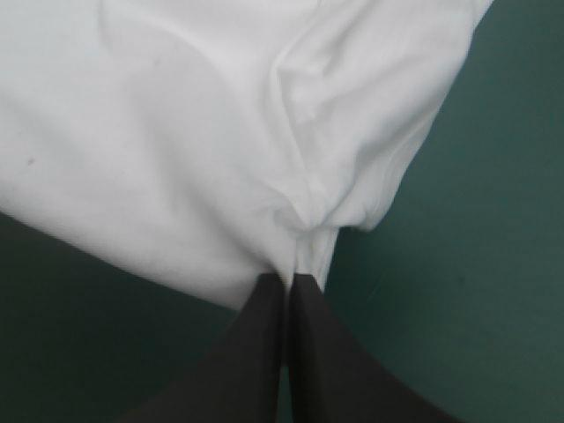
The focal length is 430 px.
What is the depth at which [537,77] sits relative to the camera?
8.22 inches

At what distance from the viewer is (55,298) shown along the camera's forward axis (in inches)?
8.93

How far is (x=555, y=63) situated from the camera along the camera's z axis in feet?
0.683

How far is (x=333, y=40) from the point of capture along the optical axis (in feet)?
0.667

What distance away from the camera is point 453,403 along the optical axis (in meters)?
0.202

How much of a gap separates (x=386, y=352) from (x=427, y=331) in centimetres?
2.2

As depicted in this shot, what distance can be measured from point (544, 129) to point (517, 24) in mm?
53

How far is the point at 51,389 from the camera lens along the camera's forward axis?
0.224 m

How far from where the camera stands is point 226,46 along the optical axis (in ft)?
0.681

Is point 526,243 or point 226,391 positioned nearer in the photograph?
point 226,391

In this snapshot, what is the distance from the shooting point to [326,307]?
0.325 feet

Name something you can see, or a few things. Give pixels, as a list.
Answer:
- fabric (221, 132)

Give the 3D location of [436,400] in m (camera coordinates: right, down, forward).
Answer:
(0.072, 0.097, 0.203)

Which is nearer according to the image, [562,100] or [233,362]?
[233,362]

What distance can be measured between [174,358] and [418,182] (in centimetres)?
14.7

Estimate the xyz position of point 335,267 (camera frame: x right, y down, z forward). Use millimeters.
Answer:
(27, 37, 213)

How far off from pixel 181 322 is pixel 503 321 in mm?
152
